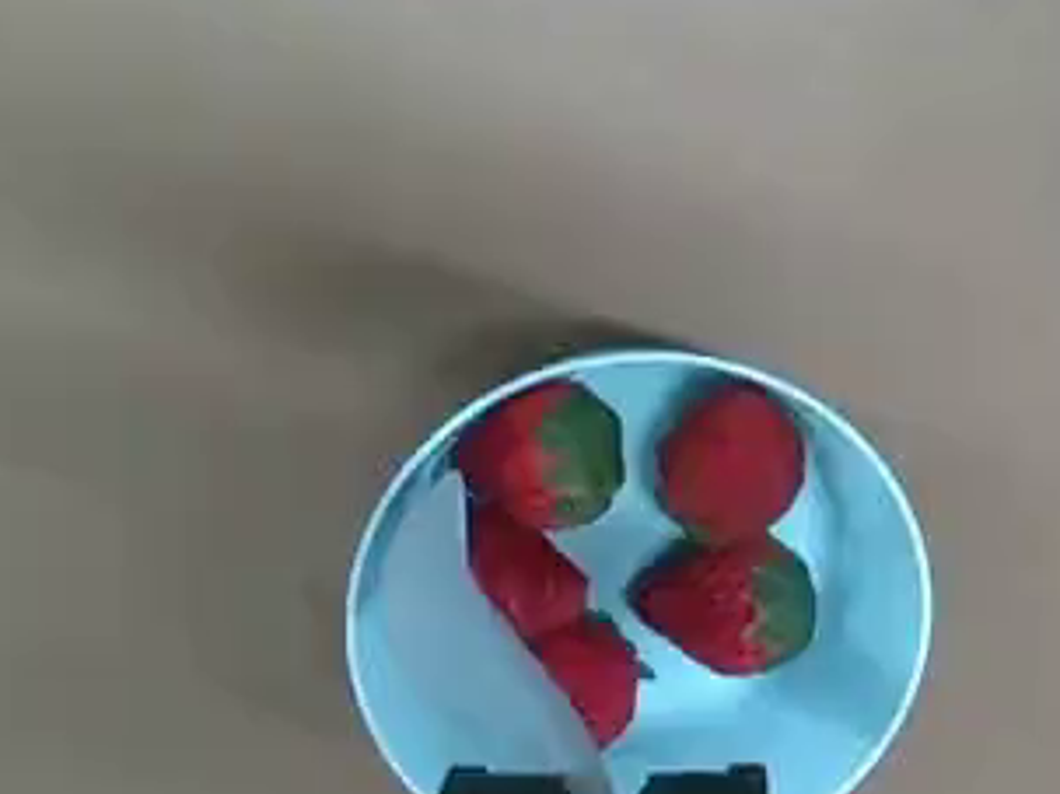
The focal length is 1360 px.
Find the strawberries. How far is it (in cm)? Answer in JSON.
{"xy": [729, 463], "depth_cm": 28.4}
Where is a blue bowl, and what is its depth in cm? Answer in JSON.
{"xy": [869, 617], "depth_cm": 29.9}
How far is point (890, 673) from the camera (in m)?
0.289
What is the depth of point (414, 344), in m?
0.300
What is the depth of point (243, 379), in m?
0.297
